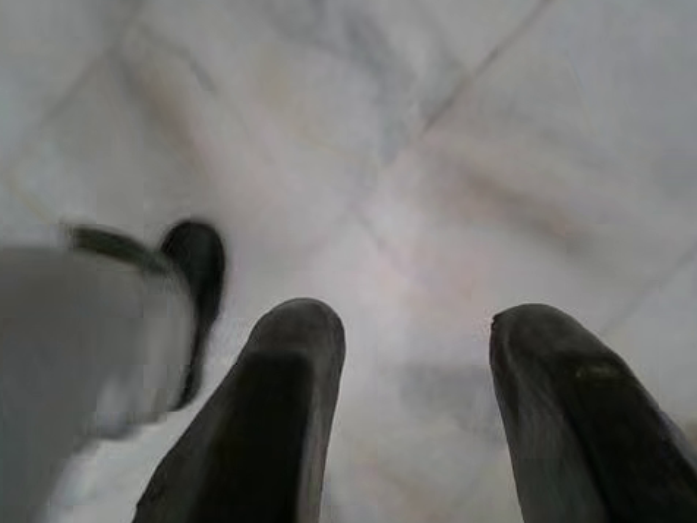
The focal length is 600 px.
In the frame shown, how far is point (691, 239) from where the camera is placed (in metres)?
0.646

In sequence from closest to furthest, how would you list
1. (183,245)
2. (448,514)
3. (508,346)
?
(508,346)
(183,245)
(448,514)

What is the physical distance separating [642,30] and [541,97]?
0.127 m

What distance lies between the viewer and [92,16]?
585mm

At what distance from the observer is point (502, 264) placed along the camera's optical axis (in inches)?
24.91

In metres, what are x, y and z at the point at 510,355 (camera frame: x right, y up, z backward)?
(0.025, -0.014, -0.090)

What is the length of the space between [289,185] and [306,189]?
18mm

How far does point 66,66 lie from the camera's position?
0.589 metres

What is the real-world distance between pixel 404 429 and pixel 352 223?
0.236 m

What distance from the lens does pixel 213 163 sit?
0.604 metres

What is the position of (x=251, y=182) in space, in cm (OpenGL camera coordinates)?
(-9.8, 7.9, -60.7)

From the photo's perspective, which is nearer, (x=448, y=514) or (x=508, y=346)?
(x=508, y=346)

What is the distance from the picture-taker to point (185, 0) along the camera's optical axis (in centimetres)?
58.5

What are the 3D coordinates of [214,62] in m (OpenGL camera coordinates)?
(-0.130, 0.193, -0.592)

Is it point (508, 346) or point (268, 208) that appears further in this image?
point (268, 208)

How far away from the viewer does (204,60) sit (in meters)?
0.592

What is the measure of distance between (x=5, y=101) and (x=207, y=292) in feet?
0.866

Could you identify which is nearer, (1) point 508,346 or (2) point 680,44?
(1) point 508,346

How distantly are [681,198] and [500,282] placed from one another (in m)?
0.223

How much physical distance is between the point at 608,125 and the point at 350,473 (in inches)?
18.51

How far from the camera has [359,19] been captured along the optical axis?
0.594m

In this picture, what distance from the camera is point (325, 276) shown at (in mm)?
622

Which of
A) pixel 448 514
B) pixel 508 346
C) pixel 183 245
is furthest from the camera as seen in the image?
pixel 448 514
